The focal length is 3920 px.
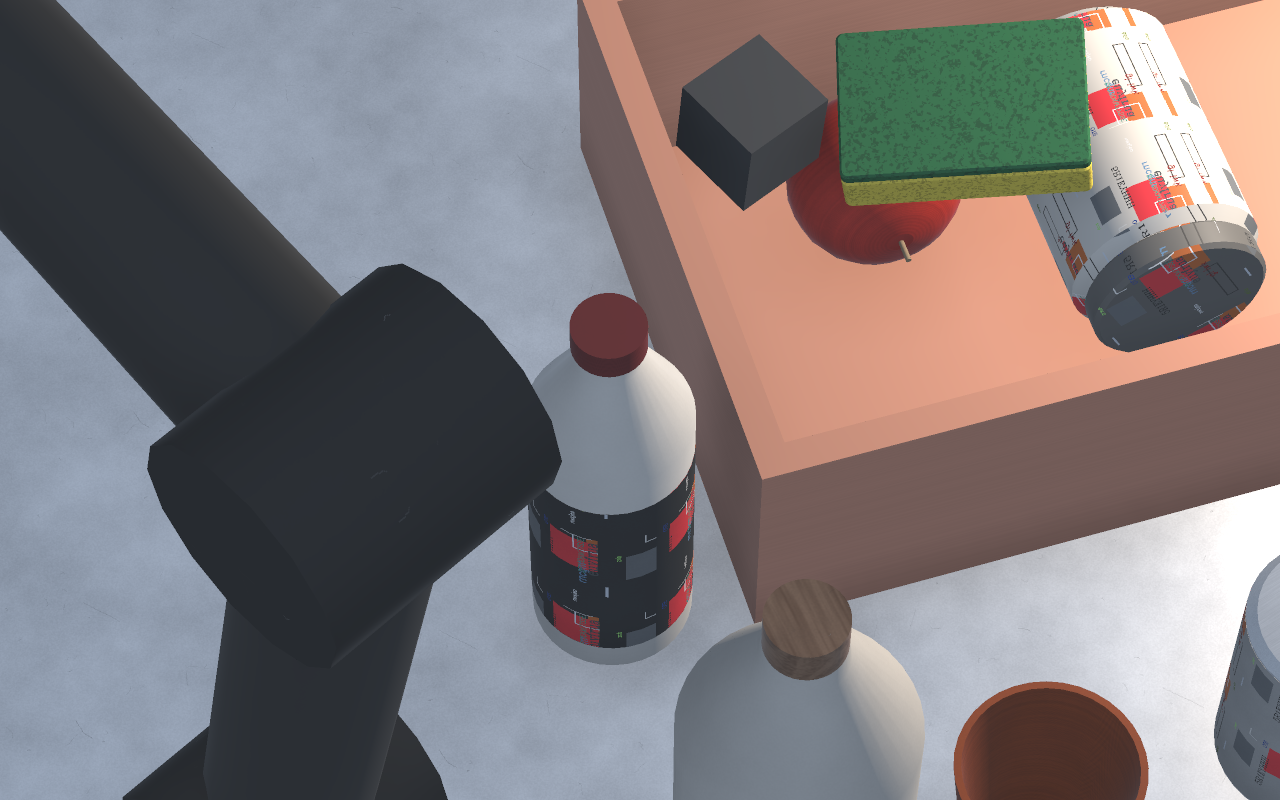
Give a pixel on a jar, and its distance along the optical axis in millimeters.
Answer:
(1150,198), 1669 millimeters

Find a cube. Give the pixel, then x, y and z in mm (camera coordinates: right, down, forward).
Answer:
[751, 122], at (47, -117, 1657)

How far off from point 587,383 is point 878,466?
0.462 feet

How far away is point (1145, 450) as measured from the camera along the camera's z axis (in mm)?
1634

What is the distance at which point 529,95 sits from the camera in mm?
1808

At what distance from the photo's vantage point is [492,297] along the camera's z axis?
1748 mm

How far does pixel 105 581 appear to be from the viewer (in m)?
1.67

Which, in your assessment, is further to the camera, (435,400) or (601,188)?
(601,188)

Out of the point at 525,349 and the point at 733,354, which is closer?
the point at 733,354

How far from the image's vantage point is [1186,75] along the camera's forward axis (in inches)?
68.50

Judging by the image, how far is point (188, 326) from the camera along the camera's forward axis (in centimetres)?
112.1

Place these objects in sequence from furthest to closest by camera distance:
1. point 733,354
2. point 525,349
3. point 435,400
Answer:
point 525,349, point 733,354, point 435,400

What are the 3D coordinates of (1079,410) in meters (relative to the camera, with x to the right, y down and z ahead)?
(0.178, 0.004, 1.588)

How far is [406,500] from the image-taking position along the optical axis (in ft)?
3.55

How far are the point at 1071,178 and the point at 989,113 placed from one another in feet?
0.14

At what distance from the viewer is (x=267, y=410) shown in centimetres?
108.2

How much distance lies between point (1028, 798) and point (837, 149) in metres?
0.30

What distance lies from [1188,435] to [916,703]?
1.005 feet

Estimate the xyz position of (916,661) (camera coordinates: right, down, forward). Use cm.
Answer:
(11.6, 11.0, 165.0)
